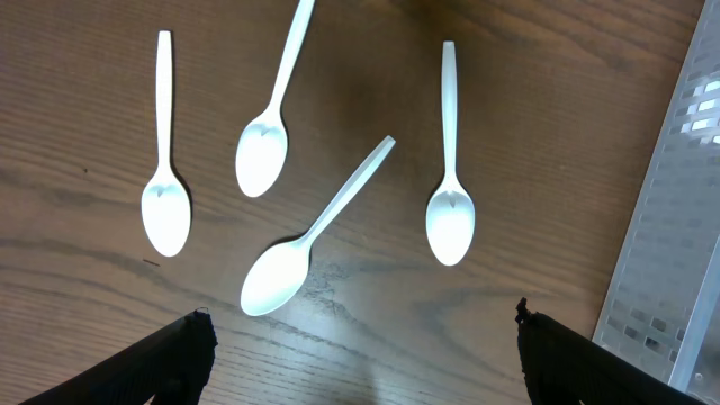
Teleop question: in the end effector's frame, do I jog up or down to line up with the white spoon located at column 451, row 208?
down

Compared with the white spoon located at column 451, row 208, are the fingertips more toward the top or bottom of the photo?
bottom

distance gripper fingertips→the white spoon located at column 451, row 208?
about 20.0 centimetres

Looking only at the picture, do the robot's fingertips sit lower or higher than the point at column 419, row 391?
higher

